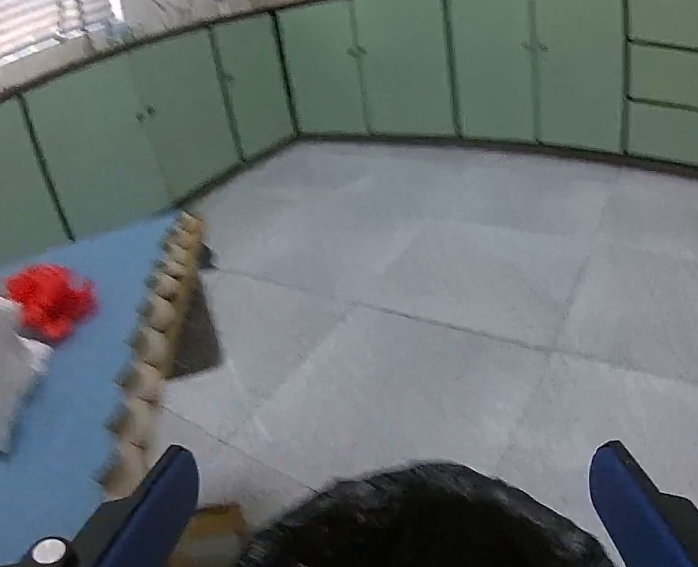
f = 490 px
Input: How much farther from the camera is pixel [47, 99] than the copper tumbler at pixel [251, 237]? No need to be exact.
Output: The camera can't see the copper tumbler from here.
